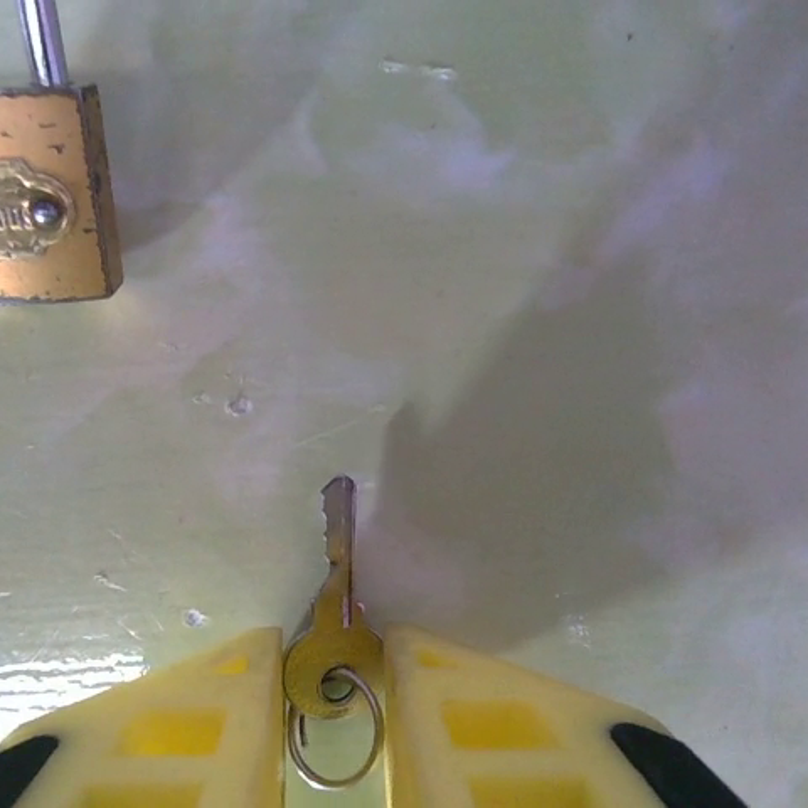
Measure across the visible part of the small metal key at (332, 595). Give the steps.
True span ≈ 3.3 cm
Endpoints: (332, 480), (332, 717)
Span in pixels = 717 - 480 = 237 px
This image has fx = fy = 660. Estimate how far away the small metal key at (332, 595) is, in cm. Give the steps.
Depth = focal length * true span / span in pixels = 660 * 3.3 / 237 = 9.2 cm
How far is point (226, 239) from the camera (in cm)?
9.5
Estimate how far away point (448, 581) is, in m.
0.095
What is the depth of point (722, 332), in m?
0.094
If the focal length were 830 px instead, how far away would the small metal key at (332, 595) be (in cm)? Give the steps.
Depth = focal length * true span / span in pixels = 830 * 3.3 / 237 = 11.6 cm
